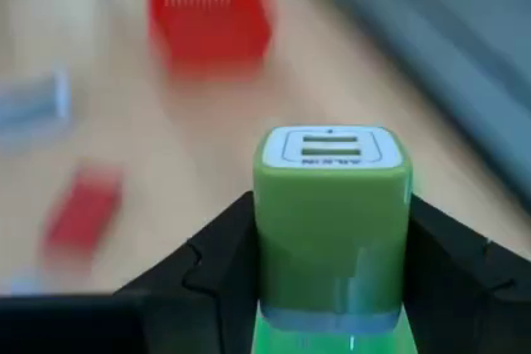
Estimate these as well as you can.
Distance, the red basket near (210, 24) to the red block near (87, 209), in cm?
~25.6 cm
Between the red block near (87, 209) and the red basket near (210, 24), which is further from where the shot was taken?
the red basket
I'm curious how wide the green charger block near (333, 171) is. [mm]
~30 mm
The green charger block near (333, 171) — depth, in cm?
~7.9 cm
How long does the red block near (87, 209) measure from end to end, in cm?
~8.1 cm
